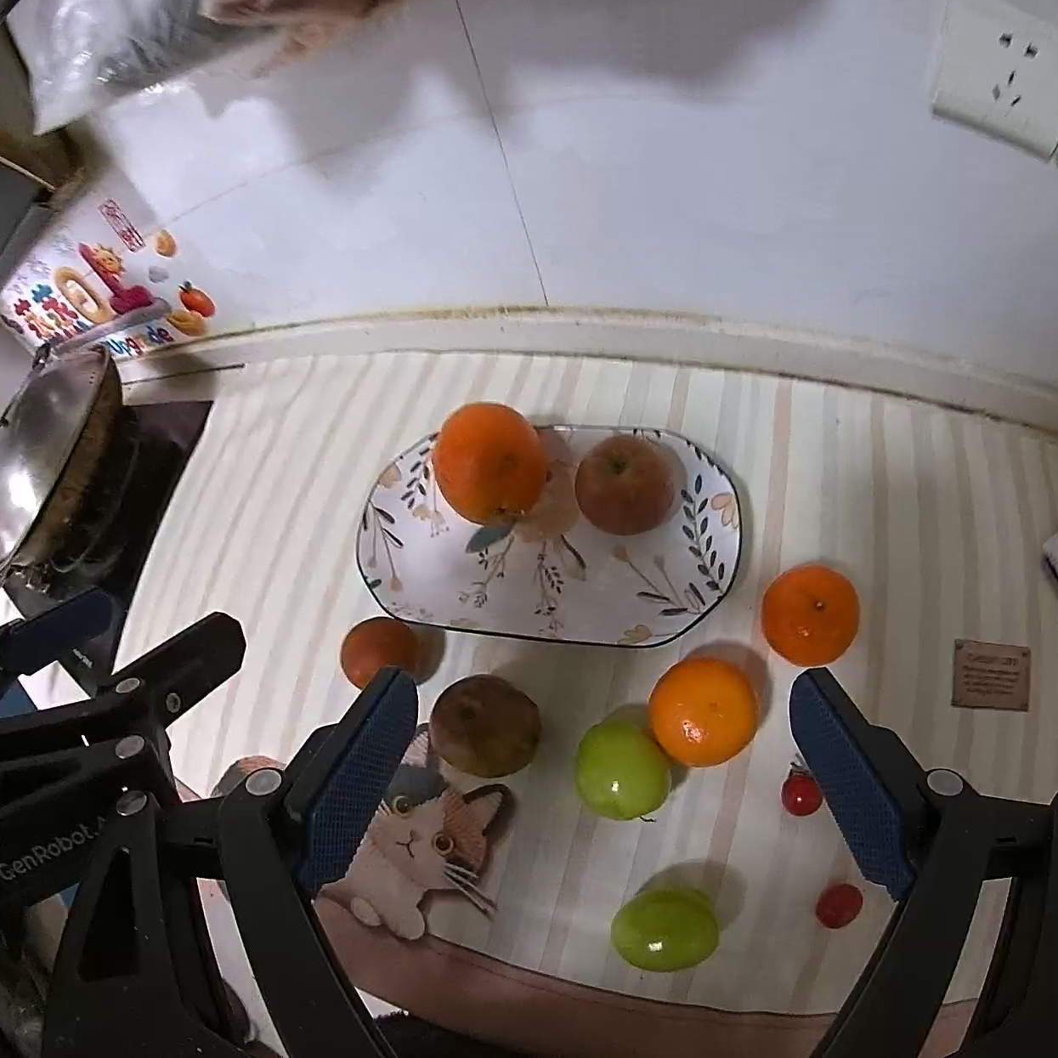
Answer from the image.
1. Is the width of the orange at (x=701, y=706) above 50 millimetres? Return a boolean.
True
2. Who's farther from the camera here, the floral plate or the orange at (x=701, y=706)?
floral plate
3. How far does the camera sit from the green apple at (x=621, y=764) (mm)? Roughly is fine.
267
